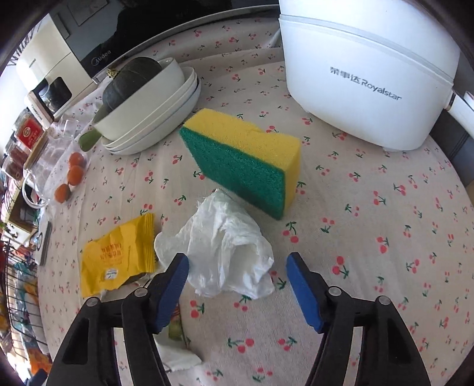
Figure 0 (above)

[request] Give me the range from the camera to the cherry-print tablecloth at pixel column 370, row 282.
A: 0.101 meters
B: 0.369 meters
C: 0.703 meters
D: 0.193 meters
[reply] A
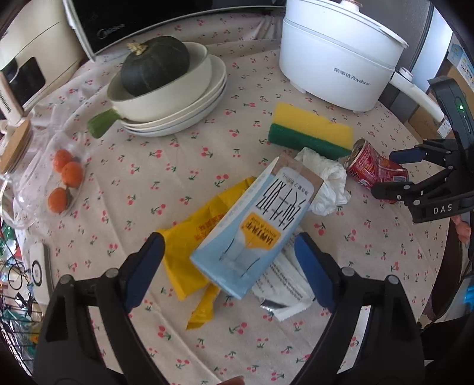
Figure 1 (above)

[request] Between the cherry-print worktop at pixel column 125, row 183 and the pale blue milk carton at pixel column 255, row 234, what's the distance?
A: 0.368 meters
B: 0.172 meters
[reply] B
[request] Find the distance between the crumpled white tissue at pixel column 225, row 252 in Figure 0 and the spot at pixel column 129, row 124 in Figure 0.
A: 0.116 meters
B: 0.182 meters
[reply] B
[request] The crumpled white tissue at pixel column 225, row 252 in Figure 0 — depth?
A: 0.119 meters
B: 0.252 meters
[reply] A
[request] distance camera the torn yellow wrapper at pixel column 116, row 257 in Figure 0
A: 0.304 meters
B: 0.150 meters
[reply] B
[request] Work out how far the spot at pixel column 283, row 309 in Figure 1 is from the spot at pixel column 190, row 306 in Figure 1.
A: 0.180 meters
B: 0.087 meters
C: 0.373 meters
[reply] B
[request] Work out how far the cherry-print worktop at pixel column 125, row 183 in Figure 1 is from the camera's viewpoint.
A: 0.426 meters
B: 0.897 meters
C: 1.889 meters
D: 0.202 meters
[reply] D
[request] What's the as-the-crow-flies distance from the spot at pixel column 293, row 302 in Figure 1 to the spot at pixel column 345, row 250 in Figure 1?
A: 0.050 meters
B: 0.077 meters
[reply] B
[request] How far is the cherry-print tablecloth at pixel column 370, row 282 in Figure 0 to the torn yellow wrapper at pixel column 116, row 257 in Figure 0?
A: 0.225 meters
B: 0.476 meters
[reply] A
